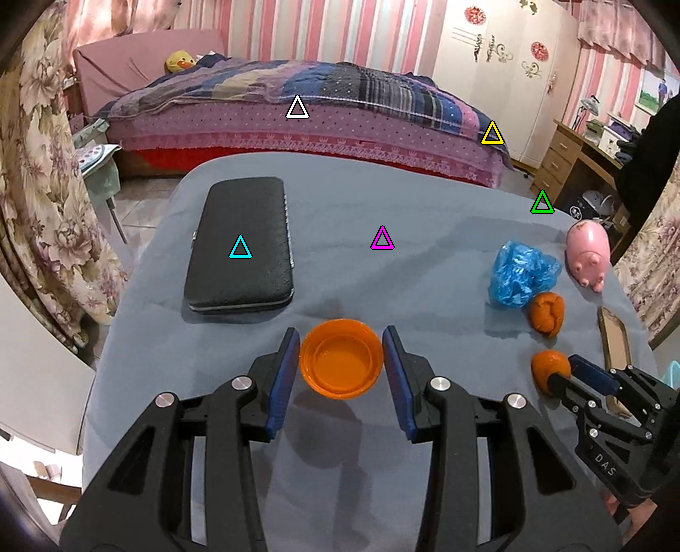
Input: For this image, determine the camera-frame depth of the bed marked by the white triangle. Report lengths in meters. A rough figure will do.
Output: I'd say 0.89 meters.
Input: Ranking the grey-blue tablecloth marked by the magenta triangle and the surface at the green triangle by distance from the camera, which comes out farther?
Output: The more distant is the surface at the green triangle.
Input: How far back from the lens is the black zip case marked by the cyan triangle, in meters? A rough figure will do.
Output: Somewhere near 0.19 meters.
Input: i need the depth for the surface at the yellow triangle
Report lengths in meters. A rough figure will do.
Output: Close to 0.90 meters.
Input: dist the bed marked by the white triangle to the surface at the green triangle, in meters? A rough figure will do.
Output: 2.10 meters
